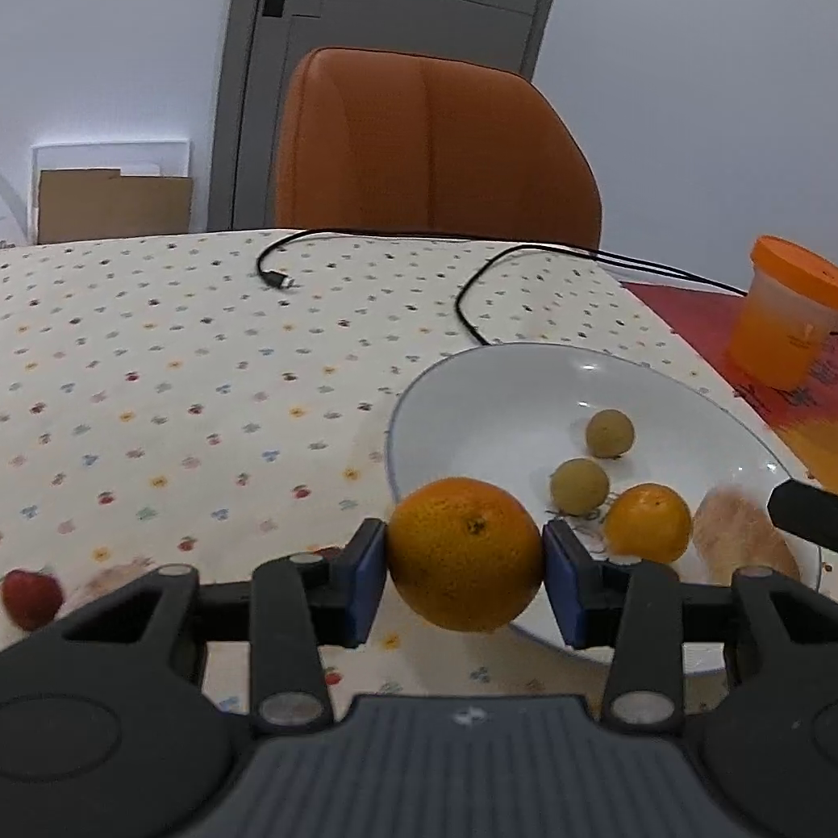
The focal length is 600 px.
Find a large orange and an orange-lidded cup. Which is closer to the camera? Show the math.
Large orange: pixel (463, 545), depth ≈ 12.7 cm
Orange-lidded cup: pixel (798, 294), depth ≈ 40.8 cm
Comparison: 12.7 < 40.8
Answer: large orange
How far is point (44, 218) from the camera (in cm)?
124.1
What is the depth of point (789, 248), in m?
0.443
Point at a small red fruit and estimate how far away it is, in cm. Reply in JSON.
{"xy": [32, 597], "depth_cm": 15.5}
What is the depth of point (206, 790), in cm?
4.4
